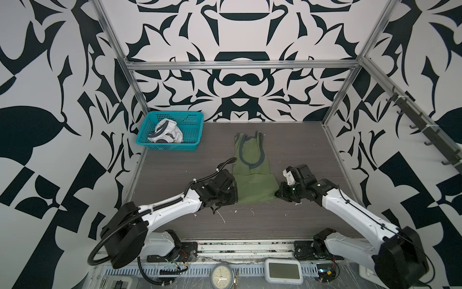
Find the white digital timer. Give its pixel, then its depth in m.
(276, 271), 0.673 m
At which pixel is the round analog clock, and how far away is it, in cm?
(221, 274), 66.9 cm
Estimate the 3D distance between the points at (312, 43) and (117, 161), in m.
1.126
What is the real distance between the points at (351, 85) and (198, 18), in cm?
88.1
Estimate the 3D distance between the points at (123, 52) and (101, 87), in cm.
24.8
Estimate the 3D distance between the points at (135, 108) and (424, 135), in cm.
130.9
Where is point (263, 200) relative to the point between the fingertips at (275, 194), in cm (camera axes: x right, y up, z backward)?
-5.4, -2.3, 0.7
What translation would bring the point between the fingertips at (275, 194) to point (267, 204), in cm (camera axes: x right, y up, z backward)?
-2.3, -6.7, -5.7
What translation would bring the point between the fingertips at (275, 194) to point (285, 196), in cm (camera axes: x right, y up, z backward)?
1.8, 2.3, 10.3
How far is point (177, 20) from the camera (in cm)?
80.3
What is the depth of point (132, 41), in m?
0.880
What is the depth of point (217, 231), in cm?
80.9
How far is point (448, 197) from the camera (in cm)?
57.1
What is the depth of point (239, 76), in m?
1.036
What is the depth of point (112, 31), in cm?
83.0
